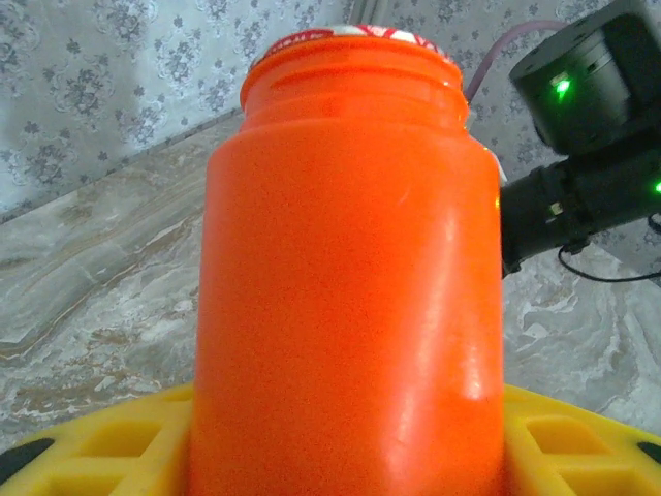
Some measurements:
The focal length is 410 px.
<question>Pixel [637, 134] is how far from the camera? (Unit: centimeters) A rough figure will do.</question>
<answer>23 cm</answer>
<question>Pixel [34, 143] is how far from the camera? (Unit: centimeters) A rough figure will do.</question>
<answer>39 cm</answer>
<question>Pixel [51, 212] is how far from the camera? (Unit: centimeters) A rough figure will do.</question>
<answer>42 cm</answer>
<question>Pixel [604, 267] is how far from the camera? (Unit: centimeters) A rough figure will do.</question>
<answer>59 cm</answer>
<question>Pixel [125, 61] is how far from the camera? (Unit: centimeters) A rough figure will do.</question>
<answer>42 cm</answer>
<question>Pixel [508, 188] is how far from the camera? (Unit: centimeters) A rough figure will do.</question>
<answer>29 cm</answer>
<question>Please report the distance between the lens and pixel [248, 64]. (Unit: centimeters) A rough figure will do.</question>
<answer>57 cm</answer>
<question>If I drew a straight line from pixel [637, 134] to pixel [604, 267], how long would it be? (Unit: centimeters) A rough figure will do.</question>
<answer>43 cm</answer>
